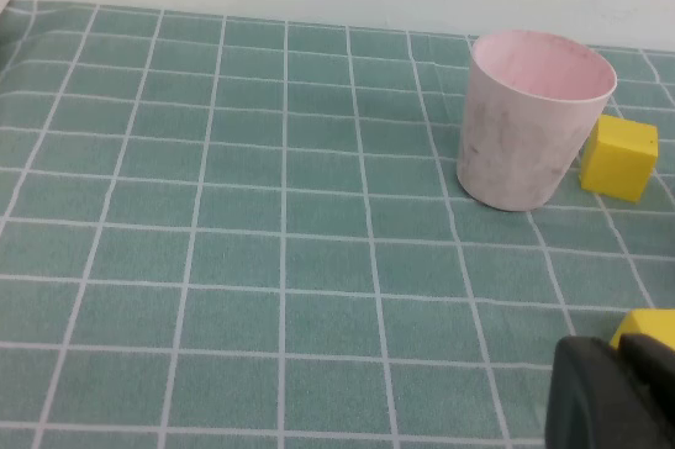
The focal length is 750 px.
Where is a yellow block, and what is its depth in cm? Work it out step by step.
Pixel: (622, 149)
Endpoints: (610, 196), (629, 121)
Span in the image = √((629 − 610)² + (196 − 121)²) = 77 px
Real span ≈ 4.8 cm
Depth = focal length × real span ÷ span in the image = 750 × 4.8 ÷ 77 = 46.8 cm
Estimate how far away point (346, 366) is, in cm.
34.6
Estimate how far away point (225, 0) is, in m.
0.604
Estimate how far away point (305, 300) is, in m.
0.375
